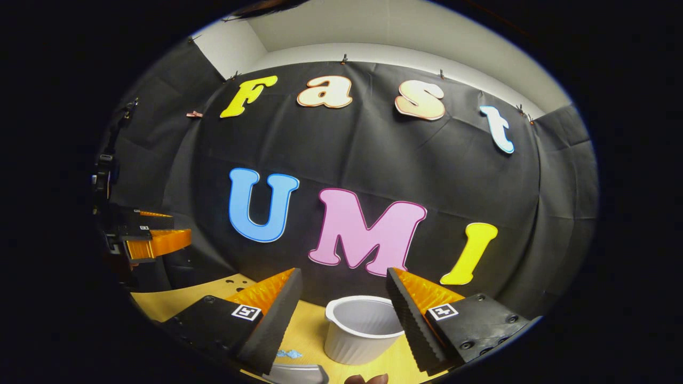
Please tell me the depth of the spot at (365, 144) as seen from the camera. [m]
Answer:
0.527 m
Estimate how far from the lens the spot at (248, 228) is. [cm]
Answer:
60.3 cm
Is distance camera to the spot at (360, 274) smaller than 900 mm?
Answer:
yes
